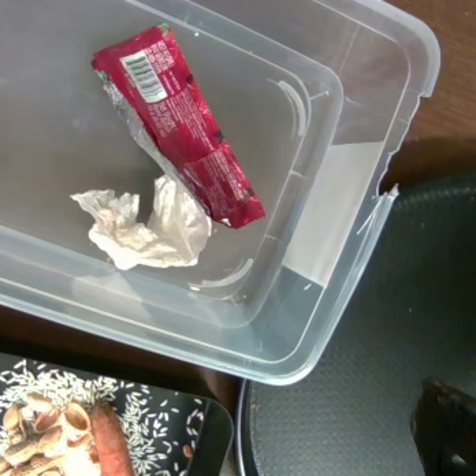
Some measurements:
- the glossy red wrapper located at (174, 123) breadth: 4.5 cm.
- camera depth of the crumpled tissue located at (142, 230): 26.7 cm.
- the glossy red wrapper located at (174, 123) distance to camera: 26.8 cm.
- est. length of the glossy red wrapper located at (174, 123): 12.8 cm.
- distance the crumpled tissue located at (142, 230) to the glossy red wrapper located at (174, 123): 6.7 cm.
